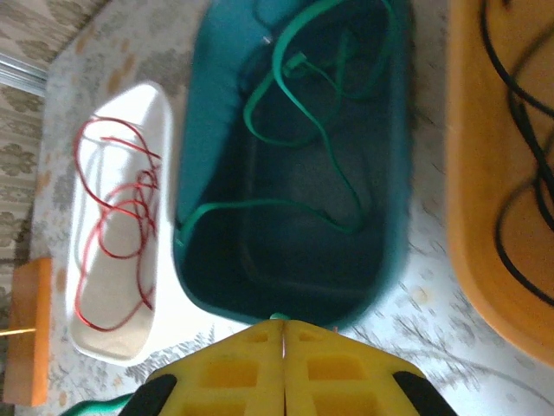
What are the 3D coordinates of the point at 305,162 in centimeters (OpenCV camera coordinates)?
(2.0, -3.5, 26.2)

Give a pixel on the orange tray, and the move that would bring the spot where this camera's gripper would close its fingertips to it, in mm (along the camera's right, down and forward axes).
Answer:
(467, 173), offset (80, -50, 51)

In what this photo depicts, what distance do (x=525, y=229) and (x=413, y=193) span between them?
62 millimetres

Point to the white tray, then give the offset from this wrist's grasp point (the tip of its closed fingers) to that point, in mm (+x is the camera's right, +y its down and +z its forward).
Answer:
(164, 121), offset (-94, -105, 180)

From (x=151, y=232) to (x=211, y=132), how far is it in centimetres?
16.0

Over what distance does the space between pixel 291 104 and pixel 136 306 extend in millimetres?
265

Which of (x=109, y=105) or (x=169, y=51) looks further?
(x=169, y=51)

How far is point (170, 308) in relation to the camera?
26.0cm

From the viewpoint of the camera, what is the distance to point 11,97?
68.9cm

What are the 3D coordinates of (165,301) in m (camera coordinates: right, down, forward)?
(-0.086, 0.070, 0.254)

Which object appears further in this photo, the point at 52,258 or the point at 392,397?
the point at 52,258

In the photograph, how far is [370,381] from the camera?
0.197 feet

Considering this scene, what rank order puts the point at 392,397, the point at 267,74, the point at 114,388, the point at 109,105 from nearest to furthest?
the point at 392,397 → the point at 267,74 → the point at 109,105 → the point at 114,388

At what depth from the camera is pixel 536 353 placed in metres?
0.126

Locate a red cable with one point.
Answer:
[121, 217]

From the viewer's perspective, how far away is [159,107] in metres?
0.337

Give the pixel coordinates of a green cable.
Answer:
(325, 146)

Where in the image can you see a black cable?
(522, 128)

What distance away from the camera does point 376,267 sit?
0.712ft

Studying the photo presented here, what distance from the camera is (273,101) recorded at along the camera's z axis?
0.289 metres

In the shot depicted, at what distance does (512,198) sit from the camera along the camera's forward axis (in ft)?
0.568

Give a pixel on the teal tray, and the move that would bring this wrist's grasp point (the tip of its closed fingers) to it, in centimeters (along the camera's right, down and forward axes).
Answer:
(208, 130), offset (-5.8, -9.7, 17.4)

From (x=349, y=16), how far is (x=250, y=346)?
0.254 m
